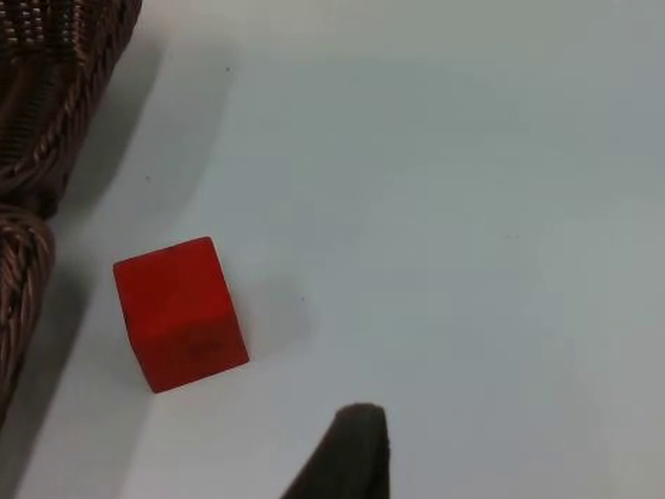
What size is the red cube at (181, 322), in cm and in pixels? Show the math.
Real size ≈ 6.7 cm
Edges: (159, 249), (199, 379)
Size in the image = √((199 − 159)² + (379 − 249)²) = 136 px
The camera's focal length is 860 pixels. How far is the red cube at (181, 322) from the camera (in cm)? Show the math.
Depth = focal length × real size ÷ size in the image = 860 × 6.7 ÷ 136 = 42.4 cm
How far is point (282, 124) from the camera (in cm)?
55.0
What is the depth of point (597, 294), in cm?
46.3
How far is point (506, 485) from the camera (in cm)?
39.4
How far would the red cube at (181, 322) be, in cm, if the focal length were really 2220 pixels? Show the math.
Depth = focal length × real size ÷ size in the image = 2220 × 6.7 ÷ 136 = 109.4 cm
